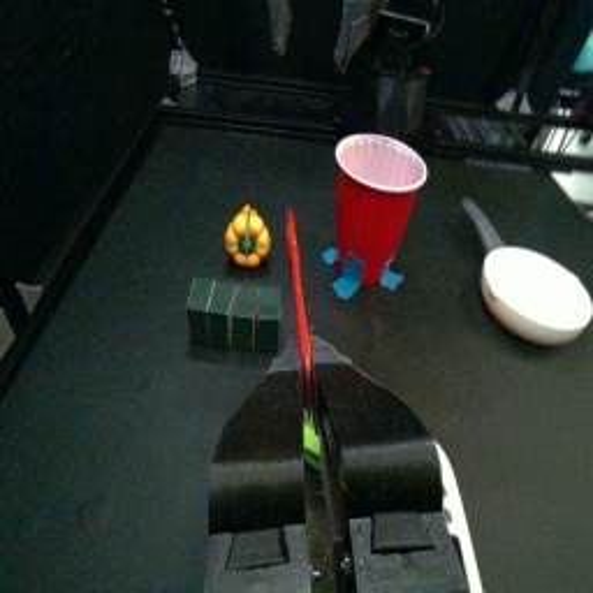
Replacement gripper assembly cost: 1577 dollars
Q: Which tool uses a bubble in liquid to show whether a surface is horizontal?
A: A spirit level.
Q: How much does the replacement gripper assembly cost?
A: The replacement gripper assembly costs 1577 dollars.
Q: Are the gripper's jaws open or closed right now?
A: Nearly closed, around an object.
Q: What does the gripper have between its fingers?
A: It is holding a thin, stick-like object that is red at one end and bright green at the other.
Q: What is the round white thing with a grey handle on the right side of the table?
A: It looks like a small toy frying pan.
Q: How far does the camera sit from the point at (149,283)?
A: approximately 15.9in
Q: camera distance: the small green block near (235,313) less than the point at (418,499)?
A: no
Q: At what distance from the camera does the yellow pepper toy near (249,235) appear?
A: approximately 16.3in
